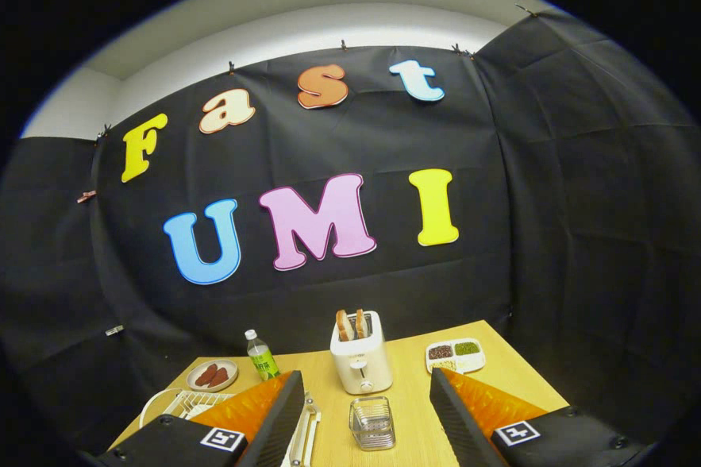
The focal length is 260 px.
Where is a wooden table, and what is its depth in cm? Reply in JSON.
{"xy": [409, 450], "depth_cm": 36.3}
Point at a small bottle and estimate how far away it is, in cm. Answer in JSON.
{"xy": [260, 354], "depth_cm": 59.6}
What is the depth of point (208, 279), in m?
0.806
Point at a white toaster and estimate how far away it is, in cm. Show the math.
Position in the image: (361, 354)
Opposite edges: (334, 359), (385, 348)
Span in the image = sqrt((385 - 334)^2 + (359 - 348)^2) = 52 px
True span ≈ 11.3 cm
Distance = focal length * true span / span in the image = 260 * 11.3 / 52 = 56.5 cm
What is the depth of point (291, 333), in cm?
87.4
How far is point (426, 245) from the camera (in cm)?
87.7
